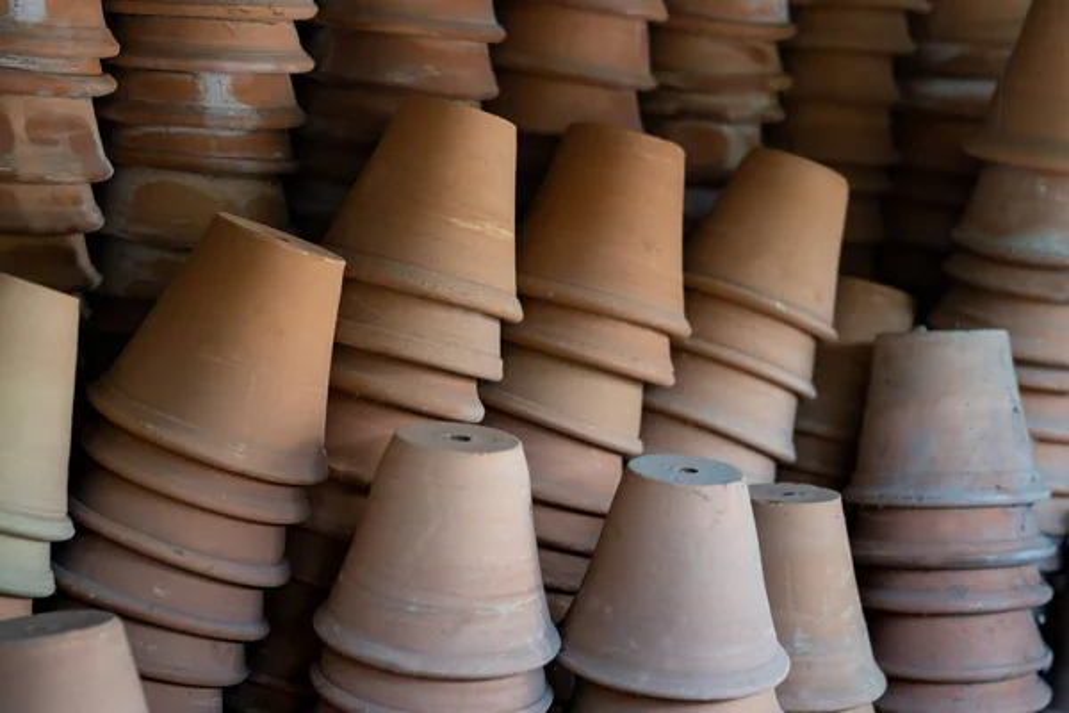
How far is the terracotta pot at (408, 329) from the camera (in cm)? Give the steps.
Opposite edges: (339, 309), (500, 351)
Real size ~ 22.1 cm
Apparent size = sqrt((500 - 339)**2 + (351 - 309)**2) = 166 px
Focal length ~ 1680 px
Distance from the camera = focal length * real size / apparent size = 1680 * 22.1 / 166 = 223.7 cm
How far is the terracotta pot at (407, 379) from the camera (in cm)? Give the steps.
Opposite edges: (332, 366), (483, 406)
Real size ~ 20.7 cm
Apparent size = sqrt((483 - 332)**2 + (406 - 366)**2) = 156 px
Distance from the camera = focal length * real size / apparent size = 1680 * 20.7 / 156 = 222.9 cm
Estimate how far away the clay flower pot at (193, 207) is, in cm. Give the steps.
Opposite edges: (102, 204), (288, 218)
Real size ~ 26.7 cm
Apparent size = sqrt((288 - 102)**2 + (218 - 204)**2) = 187 px
Distance from the camera = focal length * real size / apparent size = 1680 * 26.7 / 187 = 239.9 cm
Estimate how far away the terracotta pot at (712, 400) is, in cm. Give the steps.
Opposite edges: (646, 392), (795, 454)
Real size ~ 24.3 cm
Apparent size = sqrt((795 - 646)**2 + (454 - 392)**2) = 161 px
Distance from the camera = focal length * real size / apparent size = 1680 * 24.3 / 161 = 253.6 cm
